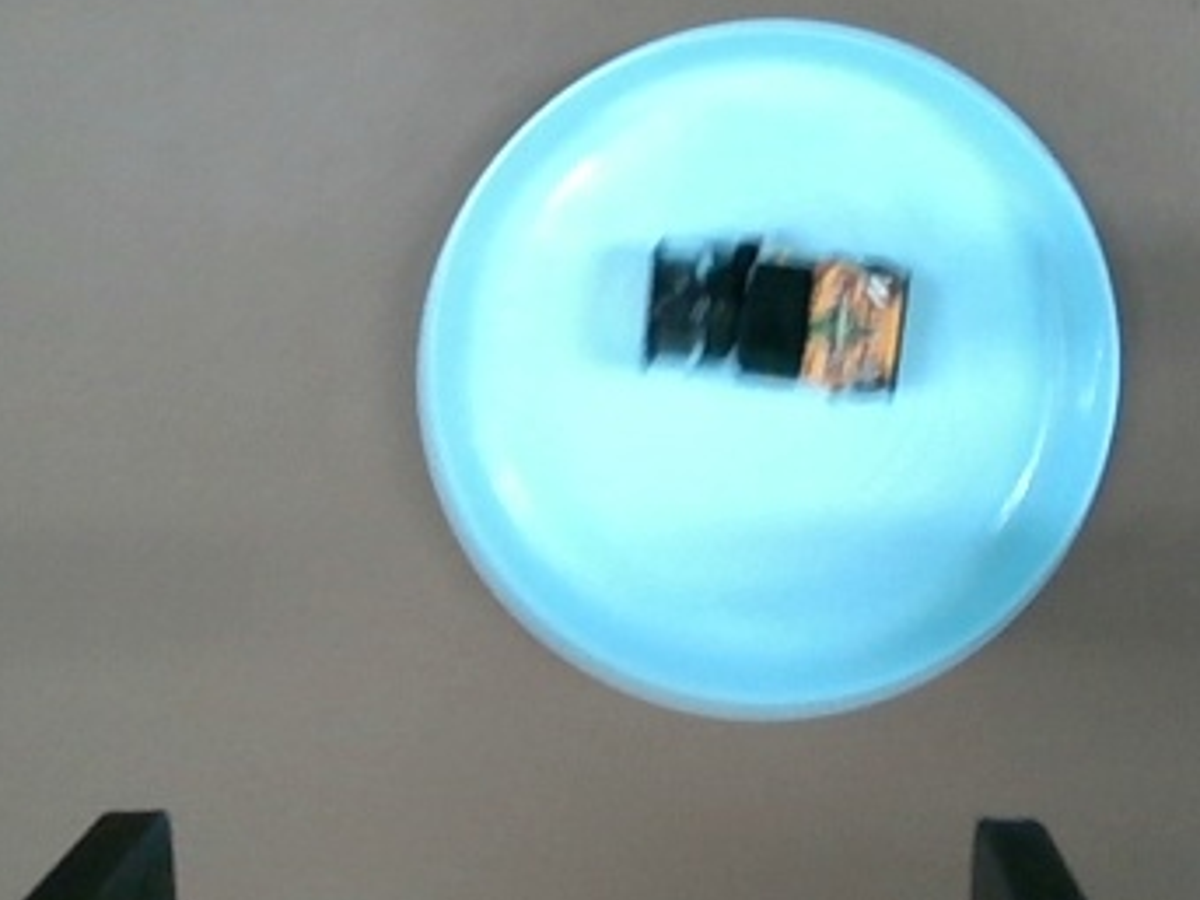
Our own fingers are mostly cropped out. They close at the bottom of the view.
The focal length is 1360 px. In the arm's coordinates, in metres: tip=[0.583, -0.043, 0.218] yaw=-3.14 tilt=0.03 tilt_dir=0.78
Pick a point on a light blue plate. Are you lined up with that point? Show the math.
Light blue plate: at (743, 548)
Going straight down, the gripper lands at: (640, 515)
Error right in the picture ≈ 0.028 m
Error up in the picture ≈ -0.009 m
Picture right, in the arm's axes = (cos(yaw), sin(yaw)) = (cos(-3.14), sin(-3.14)) = (-1.000, -0.002)
Picture up, in the arm's axes = (-sin(yaw), cos(yaw)) = (0.002, -1.000)
Move = error right × picture right + error up × picture up = 0.028 × (-1.000, -0.002) + (-0.009) × (0.002, -1.000) = (-0.028, 0.009) m
New position = tip + move = (0.583, -0.043) + (-0.028, 0.009) = (0.555, -0.034) m
Distance to move = √((-0.028)² + 0.009²) = 0.029 m
Lined up (within 0.02 m)? 0.029 ≥ 0.02, so no
